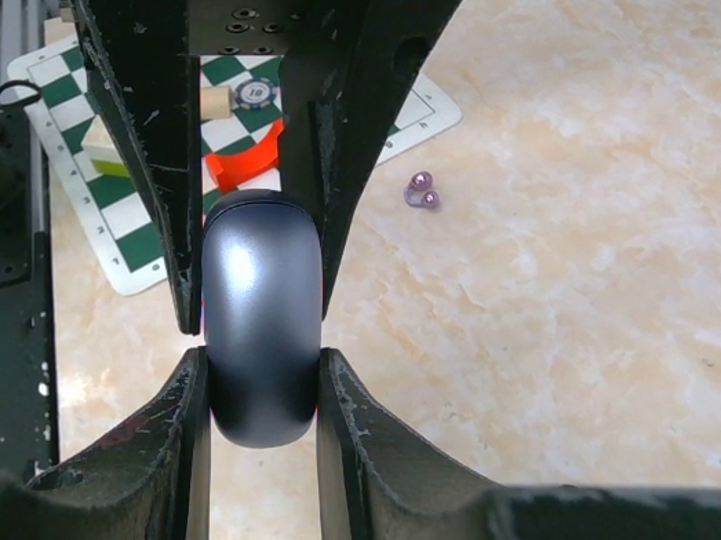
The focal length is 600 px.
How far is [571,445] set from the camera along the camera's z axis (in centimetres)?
39.4

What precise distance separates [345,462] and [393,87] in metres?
0.080

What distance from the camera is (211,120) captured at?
538 millimetres

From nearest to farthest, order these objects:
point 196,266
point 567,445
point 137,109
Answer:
1. point 137,109
2. point 196,266
3. point 567,445

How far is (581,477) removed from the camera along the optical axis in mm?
384

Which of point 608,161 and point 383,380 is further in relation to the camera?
point 608,161

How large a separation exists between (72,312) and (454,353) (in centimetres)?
28.9

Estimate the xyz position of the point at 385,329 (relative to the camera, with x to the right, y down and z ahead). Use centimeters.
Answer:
(1.7, 4.3, 43.4)

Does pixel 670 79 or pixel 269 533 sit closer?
pixel 269 533

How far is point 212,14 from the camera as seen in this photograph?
5.69 inches

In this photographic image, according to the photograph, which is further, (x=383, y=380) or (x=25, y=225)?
(x=25, y=225)

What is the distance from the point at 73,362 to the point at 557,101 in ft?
1.507

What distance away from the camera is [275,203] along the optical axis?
0.429 feet

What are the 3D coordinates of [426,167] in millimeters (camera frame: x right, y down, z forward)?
(54, -86, 511)

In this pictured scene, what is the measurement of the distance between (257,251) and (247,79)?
482 millimetres

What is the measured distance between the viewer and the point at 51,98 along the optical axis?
0.559 meters

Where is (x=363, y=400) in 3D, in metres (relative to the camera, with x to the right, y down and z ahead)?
(0.000, 0.024, 0.109)

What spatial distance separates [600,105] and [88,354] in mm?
473

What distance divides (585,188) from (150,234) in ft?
1.154

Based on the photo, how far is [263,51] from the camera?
171mm

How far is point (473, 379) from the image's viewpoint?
0.416 m

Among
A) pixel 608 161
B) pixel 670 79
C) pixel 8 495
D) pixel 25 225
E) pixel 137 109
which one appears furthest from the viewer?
pixel 670 79

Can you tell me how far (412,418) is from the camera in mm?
402
